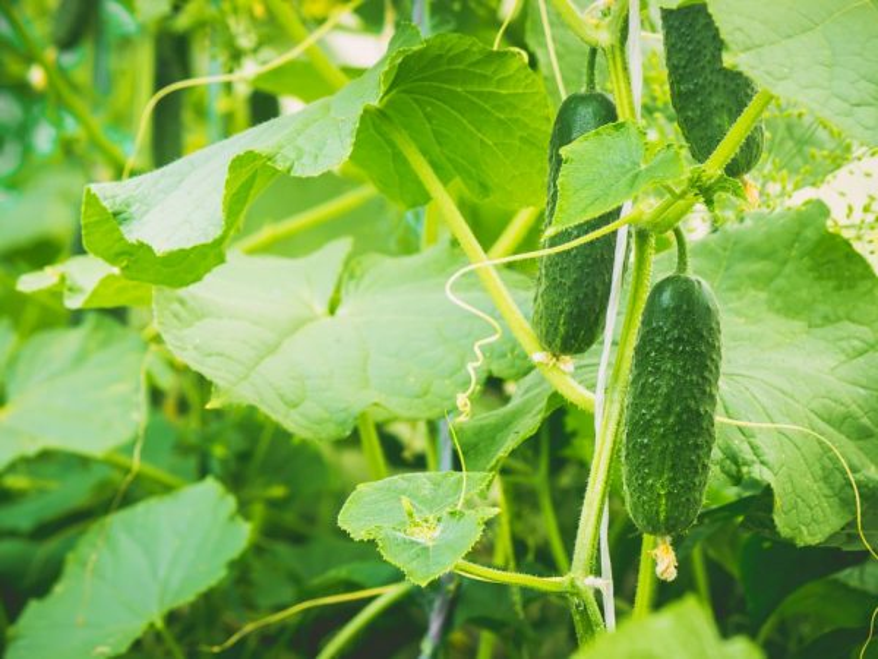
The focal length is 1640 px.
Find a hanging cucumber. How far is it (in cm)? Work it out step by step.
Pixel: (672, 404)
Edges: (657, 533), (684, 252)
Size in the image = sqrt((684 - 657)^2 + (533 - 252)^2) = 282 px
Physical size ≈ 10.2 cm
Distance from the camera = focal length * physical size / size in the image = 1640 * 10.2 / 282 = 59.3 cm
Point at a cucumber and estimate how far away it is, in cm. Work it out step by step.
Pixel: (577, 265)
Edges: (568, 353), (583, 95)
Size in the image = sqrt((583 - 568)^2 + (353 - 95)^2) = 258 px
Physical size ≈ 10.1 cm
Distance from the camera = focal length * physical size / size in the image = 1640 * 10.1 / 258 = 64.2 cm
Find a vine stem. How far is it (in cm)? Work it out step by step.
Pixel: (486, 273)
Edges: (381, 114), (588, 410)
Size in the image = sqrt((588 - 381)^2 + (410 - 114)^2) = 361 px
Physical size ≈ 15.5 cm
Distance from the camera = focal length * physical size / size in the image = 1640 * 15.5 / 361 = 70.4 cm
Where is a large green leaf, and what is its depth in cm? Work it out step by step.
Pixel: (319, 136)
Edges: (87, 237), (539, 88)
Size in the image = sqrt((539 - 87)^2 + (237 - 88)^2) = 476 px
Physical size ≈ 20.7 cm
Distance from the camera = focal length * physical size / size in the image = 1640 * 20.7 / 476 = 71.3 cm
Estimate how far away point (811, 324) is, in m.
0.768
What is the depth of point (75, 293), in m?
0.828
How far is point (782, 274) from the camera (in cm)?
79.2
